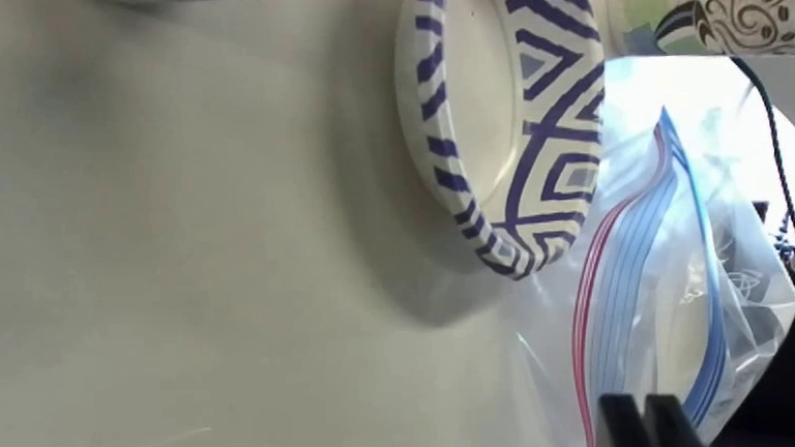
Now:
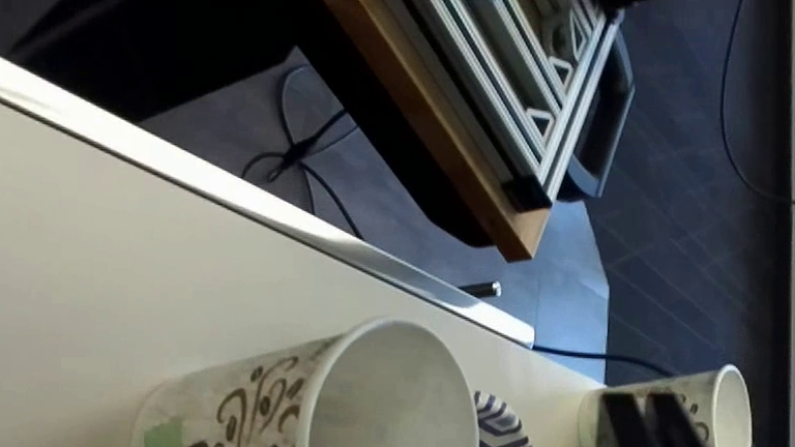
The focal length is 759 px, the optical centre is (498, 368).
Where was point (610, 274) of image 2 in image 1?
out of view
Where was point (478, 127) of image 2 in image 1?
out of view
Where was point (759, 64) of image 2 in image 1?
out of view
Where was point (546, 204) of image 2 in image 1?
out of view
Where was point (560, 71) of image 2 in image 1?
out of view
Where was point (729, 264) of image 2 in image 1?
out of view
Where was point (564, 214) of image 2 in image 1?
out of view
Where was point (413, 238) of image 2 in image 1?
out of view
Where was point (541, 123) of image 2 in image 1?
out of view
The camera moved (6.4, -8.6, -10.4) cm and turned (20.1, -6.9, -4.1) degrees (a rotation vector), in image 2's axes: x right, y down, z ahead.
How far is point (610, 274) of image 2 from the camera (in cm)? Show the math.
Same point in image 1: out of view, so can't triangulate
Depth ≈ 271.1 cm
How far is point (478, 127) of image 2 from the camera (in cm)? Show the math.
Same point in image 1: out of view, so can't triangulate
Depth ≈ 64.0 cm
